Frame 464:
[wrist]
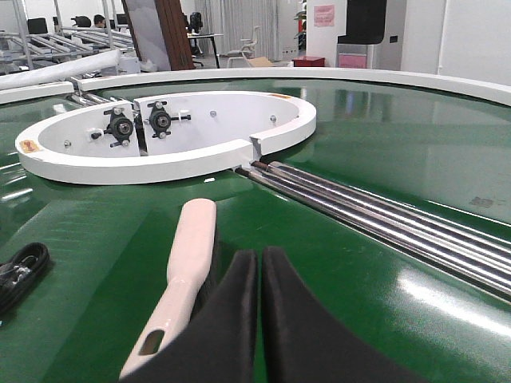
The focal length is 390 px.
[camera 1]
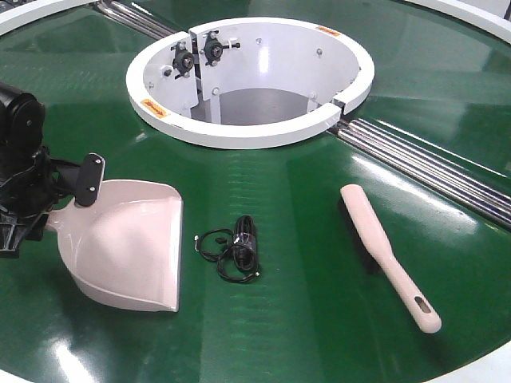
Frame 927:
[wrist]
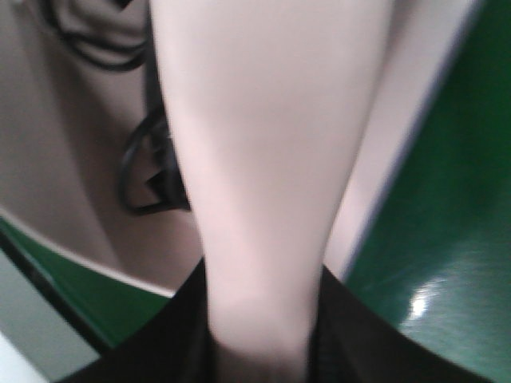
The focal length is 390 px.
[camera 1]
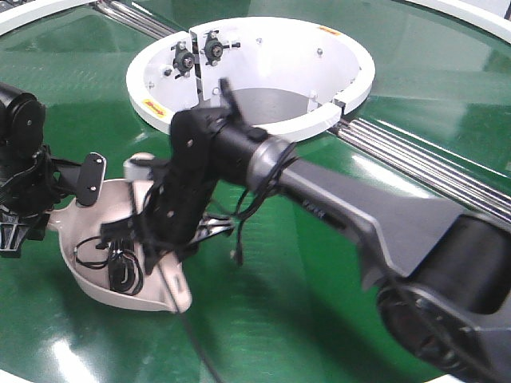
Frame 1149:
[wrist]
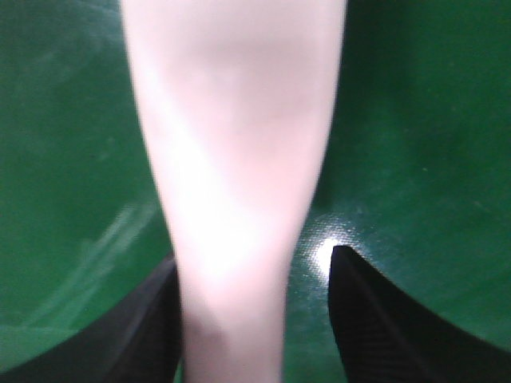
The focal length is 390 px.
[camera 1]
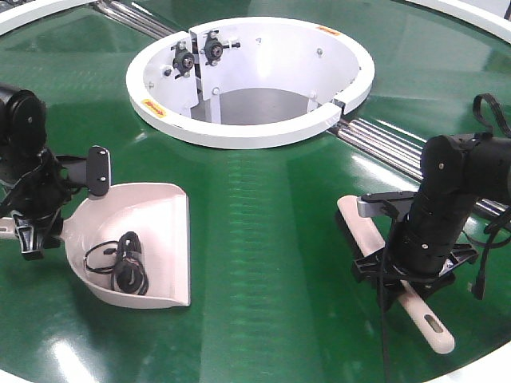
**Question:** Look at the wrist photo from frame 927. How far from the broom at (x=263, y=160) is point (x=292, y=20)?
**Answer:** 0.024m

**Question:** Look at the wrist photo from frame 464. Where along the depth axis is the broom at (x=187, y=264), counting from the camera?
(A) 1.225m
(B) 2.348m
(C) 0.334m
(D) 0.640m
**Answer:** C

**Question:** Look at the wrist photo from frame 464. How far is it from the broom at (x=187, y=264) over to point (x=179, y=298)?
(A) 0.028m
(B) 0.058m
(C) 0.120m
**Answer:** B

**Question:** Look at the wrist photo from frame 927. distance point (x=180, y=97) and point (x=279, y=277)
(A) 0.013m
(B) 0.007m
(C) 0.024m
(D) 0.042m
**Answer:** D

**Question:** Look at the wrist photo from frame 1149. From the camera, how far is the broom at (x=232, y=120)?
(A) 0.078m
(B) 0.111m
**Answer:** A

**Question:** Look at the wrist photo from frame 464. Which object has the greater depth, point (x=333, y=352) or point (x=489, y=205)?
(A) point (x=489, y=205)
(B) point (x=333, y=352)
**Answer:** A

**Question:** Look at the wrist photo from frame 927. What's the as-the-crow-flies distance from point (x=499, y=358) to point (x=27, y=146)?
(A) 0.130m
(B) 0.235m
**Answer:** B

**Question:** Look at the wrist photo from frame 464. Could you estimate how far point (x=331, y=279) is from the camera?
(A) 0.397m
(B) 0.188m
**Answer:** A

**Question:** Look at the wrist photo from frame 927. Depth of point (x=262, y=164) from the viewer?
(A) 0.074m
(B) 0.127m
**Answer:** A

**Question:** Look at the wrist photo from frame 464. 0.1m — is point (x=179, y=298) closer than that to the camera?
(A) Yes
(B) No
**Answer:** B

